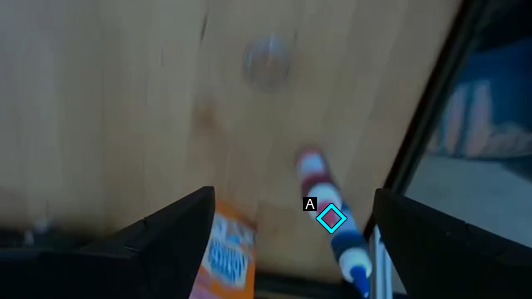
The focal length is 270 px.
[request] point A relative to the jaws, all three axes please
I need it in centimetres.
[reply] right: 3.8 cm; down: 6.4 cm; forward: 8.2 cm
